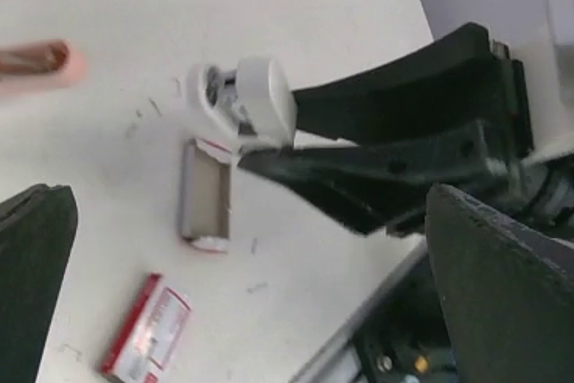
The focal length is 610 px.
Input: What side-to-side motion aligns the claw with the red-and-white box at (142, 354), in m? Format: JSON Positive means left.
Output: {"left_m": 0.061}
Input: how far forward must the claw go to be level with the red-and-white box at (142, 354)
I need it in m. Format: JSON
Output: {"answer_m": 0.041}
